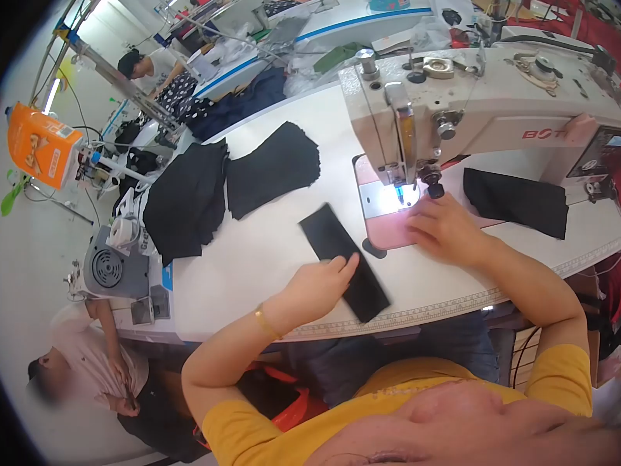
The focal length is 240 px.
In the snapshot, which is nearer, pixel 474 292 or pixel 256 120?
pixel 474 292

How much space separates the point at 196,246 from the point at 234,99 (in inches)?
22.17

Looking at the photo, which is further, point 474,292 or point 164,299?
point 164,299

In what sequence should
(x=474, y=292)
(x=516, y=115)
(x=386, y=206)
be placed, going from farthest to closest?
1. (x=386, y=206)
2. (x=474, y=292)
3. (x=516, y=115)

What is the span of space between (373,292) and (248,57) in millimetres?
939

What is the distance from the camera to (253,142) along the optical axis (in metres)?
0.533

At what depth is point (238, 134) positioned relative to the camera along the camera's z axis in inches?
22.87

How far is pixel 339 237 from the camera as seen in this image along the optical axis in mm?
384

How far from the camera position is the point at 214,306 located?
0.454 metres

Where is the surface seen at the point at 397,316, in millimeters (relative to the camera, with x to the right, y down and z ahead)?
(126, 122, 319)

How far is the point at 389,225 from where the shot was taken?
356 mm

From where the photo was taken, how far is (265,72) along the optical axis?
0.707m

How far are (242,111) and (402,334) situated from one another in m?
0.841

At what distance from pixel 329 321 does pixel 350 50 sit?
780 mm

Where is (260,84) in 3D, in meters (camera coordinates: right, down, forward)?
(-0.187, -0.507, 0.695)

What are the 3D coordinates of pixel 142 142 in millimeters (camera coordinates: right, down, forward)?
(-887, -467, 944)

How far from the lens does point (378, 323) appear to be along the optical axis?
330 millimetres

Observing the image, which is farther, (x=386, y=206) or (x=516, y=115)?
(x=386, y=206)

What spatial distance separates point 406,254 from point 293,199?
8.82 inches

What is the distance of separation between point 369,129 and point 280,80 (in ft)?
2.230

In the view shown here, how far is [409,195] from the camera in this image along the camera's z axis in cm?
35.8

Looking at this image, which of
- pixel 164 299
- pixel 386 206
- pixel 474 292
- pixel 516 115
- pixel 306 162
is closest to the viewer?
pixel 516 115

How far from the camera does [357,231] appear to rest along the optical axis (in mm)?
378
